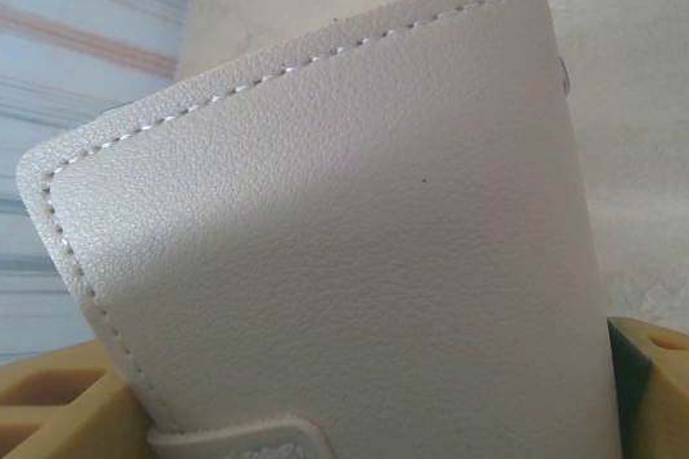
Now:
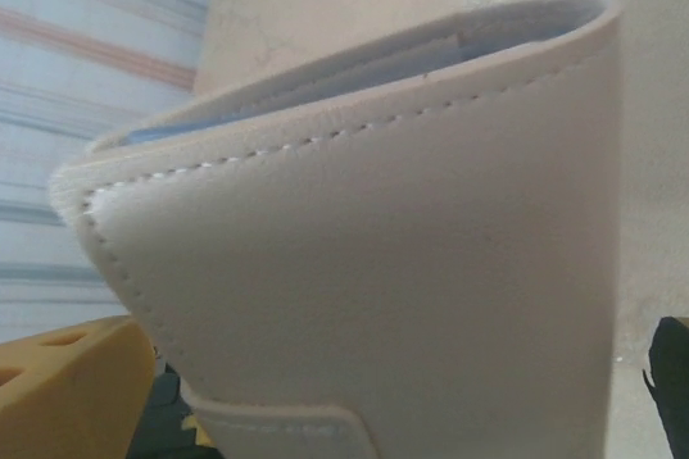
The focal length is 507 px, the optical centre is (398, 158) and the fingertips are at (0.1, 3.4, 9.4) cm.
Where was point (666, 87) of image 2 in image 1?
[632, 67]
